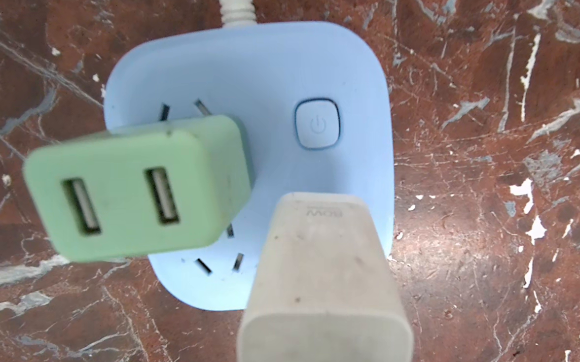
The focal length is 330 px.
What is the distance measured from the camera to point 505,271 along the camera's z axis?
16.2cm

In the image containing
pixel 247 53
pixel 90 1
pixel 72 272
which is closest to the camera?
pixel 247 53

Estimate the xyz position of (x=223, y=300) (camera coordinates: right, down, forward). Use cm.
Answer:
(-2.7, 4.7, 13.8)

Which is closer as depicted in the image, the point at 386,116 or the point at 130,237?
the point at 130,237

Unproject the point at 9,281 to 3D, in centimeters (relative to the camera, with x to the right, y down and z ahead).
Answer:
(-13.6, 4.7, 17.5)

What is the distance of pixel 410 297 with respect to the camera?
168 mm

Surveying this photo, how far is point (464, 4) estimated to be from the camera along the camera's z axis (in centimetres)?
13.3

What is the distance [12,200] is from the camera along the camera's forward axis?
0.538ft

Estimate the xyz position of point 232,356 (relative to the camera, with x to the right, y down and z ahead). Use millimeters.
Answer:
(-32, 93, 182)

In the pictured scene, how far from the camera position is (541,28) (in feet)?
0.437

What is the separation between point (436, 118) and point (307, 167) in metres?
0.067

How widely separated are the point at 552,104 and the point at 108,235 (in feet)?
0.574

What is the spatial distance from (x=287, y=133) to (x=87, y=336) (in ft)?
0.507

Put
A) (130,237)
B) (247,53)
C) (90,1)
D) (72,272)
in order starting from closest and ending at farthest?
(130,237) < (247,53) < (90,1) < (72,272)

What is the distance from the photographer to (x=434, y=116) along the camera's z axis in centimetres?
14.4

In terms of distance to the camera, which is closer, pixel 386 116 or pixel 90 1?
pixel 386 116

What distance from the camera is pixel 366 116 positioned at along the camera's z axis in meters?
0.116

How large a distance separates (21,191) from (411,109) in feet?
0.575

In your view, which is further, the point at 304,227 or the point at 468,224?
the point at 468,224

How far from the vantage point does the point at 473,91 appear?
14.1cm

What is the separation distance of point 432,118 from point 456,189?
0.035m

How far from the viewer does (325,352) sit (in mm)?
56
